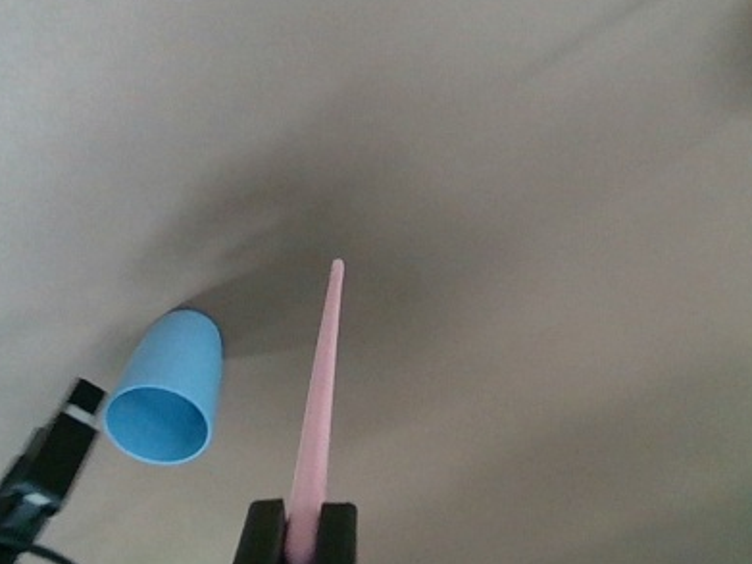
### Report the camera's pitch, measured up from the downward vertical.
32°

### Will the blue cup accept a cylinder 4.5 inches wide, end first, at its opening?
no

